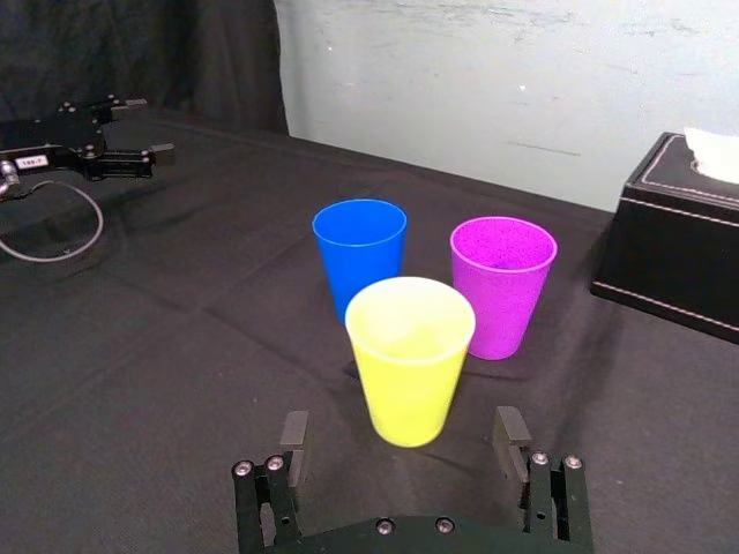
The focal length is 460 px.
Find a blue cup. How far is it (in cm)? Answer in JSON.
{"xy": [360, 233], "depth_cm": 34.7}
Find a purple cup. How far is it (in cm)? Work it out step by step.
Pixel: (504, 256)
Edge pixels: (504, 217), (504, 358)
Size in the image = 358 - 217 = 141 px
Physical size ≈ 9.5 cm
Distance from the camera = focal length · physical size / size in the image = 460 · 9.5 / 141 = 31.0 cm
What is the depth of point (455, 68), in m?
0.76
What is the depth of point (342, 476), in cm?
24.6
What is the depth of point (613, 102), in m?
0.64
